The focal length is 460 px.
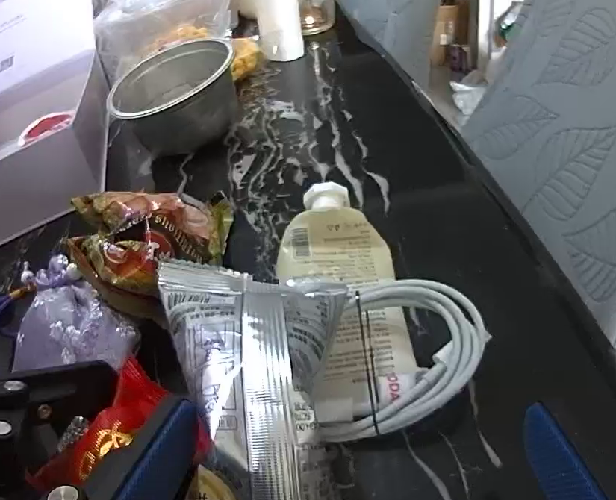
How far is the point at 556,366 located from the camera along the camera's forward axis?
155 millimetres

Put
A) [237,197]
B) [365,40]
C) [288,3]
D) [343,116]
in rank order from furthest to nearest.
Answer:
[365,40] > [288,3] > [343,116] > [237,197]

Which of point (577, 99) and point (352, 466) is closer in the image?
point (352, 466)

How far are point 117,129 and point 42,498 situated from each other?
0.37 m

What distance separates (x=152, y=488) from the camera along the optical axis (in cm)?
8.2

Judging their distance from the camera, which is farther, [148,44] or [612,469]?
[148,44]

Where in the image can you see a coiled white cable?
[423,351]

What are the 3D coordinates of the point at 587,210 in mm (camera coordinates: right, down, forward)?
(275, -43, 396)

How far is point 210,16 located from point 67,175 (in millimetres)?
229

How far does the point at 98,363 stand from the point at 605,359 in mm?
195

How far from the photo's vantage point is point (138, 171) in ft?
1.03

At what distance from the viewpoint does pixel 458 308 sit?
0.16 m

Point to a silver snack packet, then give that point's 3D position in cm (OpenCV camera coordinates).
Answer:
[267, 433], at (-1.1, 4.6, 10.9)

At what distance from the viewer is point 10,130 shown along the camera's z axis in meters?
0.42

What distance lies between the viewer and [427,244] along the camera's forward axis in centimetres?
21.5

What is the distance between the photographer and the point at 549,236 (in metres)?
0.44

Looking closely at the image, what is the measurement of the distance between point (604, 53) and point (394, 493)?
47.1 centimetres

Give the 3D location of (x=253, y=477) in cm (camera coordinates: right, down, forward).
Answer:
(-1.5, 5.5, 10.3)

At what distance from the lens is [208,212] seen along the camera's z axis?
0.22 meters
